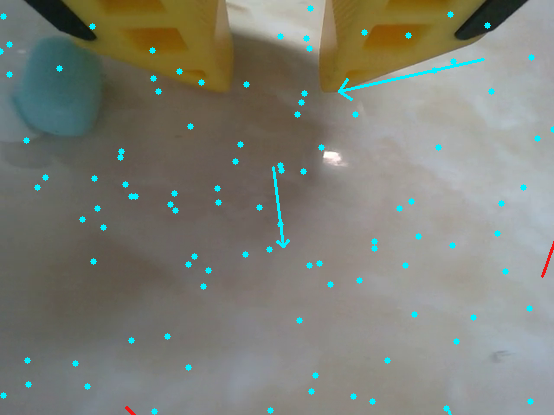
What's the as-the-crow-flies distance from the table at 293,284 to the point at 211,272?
0.020 m
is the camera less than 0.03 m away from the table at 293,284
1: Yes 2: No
2
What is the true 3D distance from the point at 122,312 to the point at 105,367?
0.011 m
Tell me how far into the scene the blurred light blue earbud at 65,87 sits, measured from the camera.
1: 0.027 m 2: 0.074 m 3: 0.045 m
2
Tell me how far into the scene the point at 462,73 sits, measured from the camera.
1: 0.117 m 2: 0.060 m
1
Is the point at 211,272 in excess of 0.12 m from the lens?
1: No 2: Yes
1
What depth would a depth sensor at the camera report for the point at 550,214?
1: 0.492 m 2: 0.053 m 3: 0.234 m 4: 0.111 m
4
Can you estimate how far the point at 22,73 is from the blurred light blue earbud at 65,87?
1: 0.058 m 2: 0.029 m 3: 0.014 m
3
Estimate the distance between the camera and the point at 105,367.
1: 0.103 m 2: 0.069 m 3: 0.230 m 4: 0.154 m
2
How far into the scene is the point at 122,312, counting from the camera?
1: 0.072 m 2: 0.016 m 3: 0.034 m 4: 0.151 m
1
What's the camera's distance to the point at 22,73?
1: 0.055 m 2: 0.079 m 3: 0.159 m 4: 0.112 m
2
